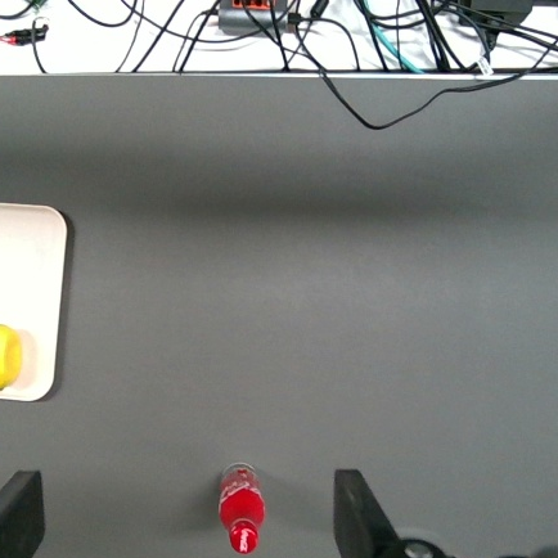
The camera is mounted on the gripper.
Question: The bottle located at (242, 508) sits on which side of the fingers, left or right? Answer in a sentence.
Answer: Measured against the claw, the bottle located at (242, 508) lies right.

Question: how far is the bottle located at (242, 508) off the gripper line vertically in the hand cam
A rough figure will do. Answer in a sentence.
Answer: The end-effector-frame vertical offset from the gripper line to the bottle located at (242, 508) comes out to 20 cm down.

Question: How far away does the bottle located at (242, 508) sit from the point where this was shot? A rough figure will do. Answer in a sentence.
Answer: The bottle located at (242, 508) lies at roughly 51 cm from the camera.

